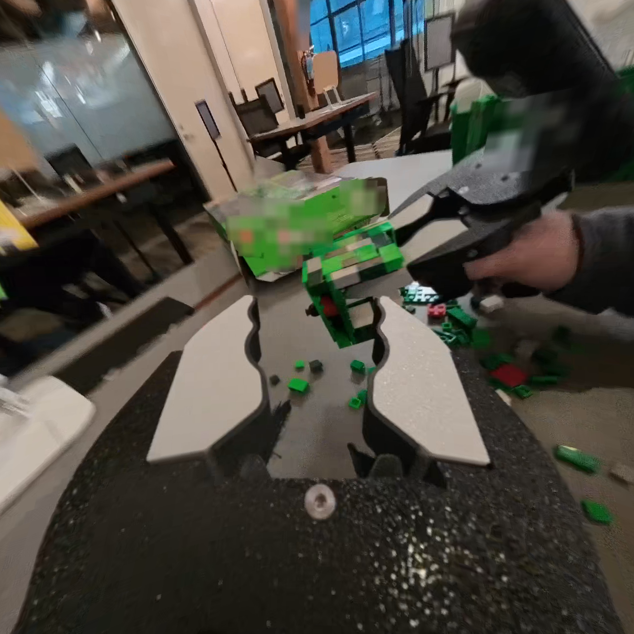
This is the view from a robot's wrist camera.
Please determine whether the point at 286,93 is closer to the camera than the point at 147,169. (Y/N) N.
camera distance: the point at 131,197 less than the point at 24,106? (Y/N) Y.
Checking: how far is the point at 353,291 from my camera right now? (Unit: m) Around 0.20m.
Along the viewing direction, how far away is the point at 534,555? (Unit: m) Around 0.05m.
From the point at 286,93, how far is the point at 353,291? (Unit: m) Around 5.55m.
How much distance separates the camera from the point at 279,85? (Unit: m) Around 4.28m.
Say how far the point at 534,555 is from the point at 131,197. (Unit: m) Around 1.74m.
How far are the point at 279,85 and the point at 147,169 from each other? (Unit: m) Around 4.21m.
